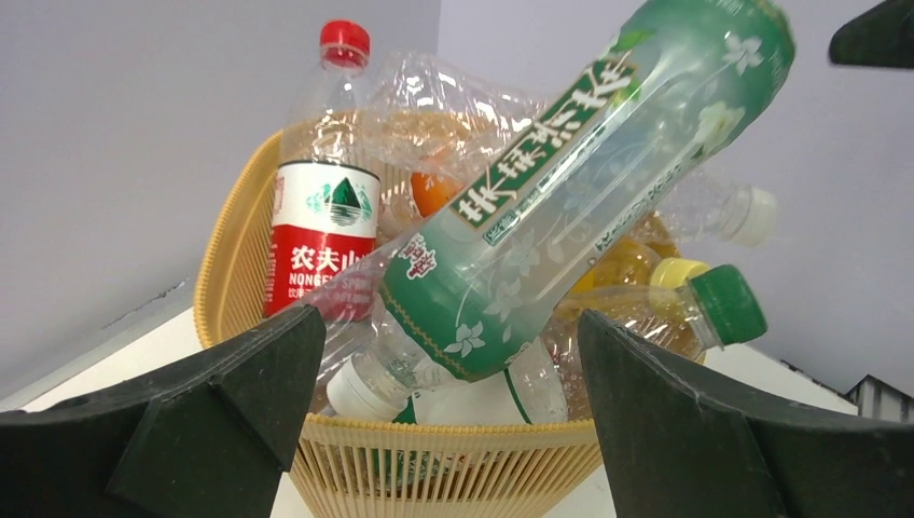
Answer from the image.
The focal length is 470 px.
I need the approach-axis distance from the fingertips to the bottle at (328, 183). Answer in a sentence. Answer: Measured along the approach axis, the fingertips are short of the bottle at (328, 183) by 12.1cm.
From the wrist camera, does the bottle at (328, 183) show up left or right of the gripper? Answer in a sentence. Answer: Aligning the TCP with the bottle at (328, 183) requires a shift to the left.
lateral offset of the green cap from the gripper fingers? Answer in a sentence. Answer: Lining my fingers up with the green cap takes a sideways move of 10.8cm to the right.
